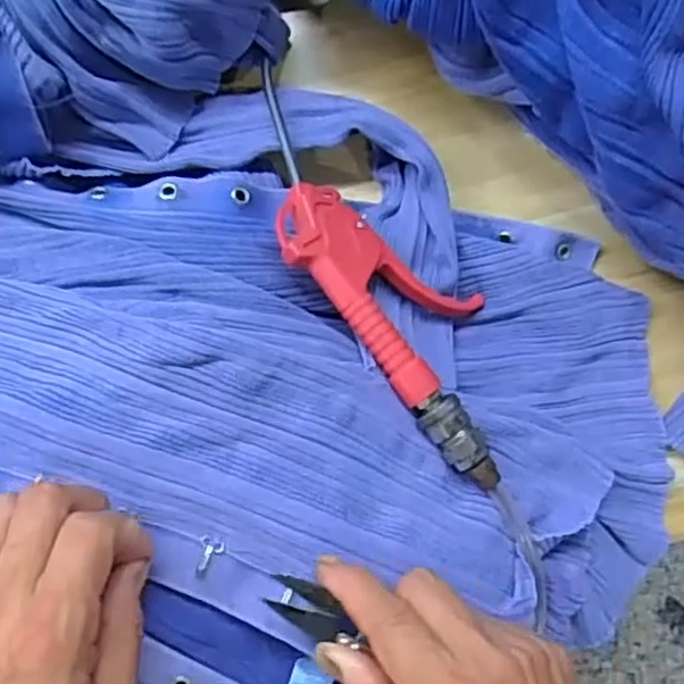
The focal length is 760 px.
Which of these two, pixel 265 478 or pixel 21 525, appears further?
pixel 265 478

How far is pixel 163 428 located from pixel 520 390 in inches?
7.83

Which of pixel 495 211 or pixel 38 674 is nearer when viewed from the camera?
pixel 38 674

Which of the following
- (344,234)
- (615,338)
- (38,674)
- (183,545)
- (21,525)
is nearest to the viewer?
(38,674)

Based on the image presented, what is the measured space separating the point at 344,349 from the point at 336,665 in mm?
149

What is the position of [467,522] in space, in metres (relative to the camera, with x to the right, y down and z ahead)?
(0.062, 0.090, 0.377)

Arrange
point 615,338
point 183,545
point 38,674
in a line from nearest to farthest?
point 38,674 → point 183,545 → point 615,338

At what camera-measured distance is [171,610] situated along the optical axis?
343 mm

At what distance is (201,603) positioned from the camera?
0.34 meters

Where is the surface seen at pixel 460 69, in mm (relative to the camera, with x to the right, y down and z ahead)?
(66, -150, 421)

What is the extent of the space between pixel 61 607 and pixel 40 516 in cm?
3.7

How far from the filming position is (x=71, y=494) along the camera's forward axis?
304 millimetres

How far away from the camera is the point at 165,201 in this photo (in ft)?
1.32

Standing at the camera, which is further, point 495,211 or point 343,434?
point 495,211

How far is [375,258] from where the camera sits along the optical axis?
0.40 metres

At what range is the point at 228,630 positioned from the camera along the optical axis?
348mm

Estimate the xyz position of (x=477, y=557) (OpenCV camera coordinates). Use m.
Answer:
(0.067, 0.106, 0.373)

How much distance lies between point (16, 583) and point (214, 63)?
28.0cm

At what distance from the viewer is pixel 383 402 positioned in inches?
14.85

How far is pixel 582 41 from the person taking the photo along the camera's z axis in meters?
0.36

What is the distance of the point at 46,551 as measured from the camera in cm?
28.6

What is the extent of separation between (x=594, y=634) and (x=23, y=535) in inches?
11.88

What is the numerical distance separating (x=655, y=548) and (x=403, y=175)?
25.4 cm
